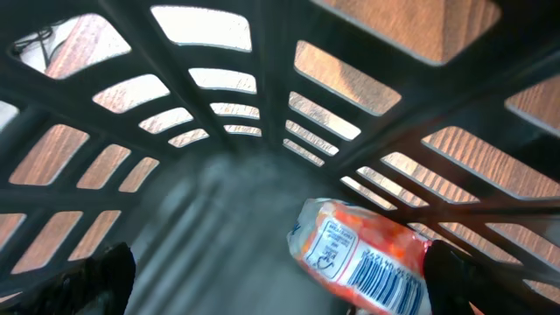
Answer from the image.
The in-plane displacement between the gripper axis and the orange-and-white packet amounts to 1 inch right and 0 inches up.
